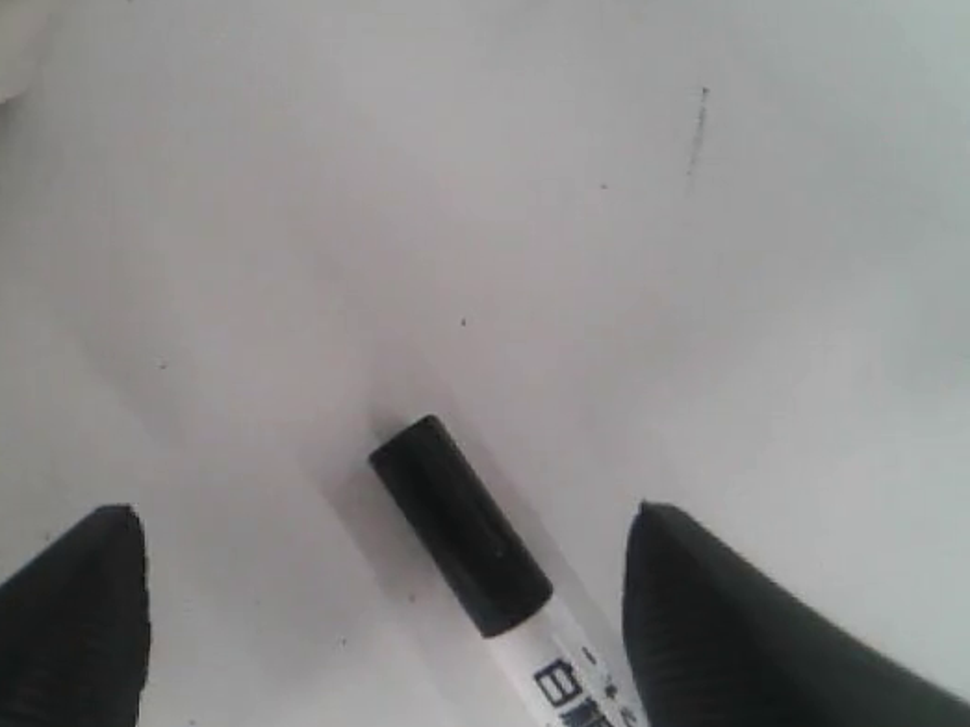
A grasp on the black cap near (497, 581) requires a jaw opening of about 1.4 centimetres.
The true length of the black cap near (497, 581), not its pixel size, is 3.7 centimetres.
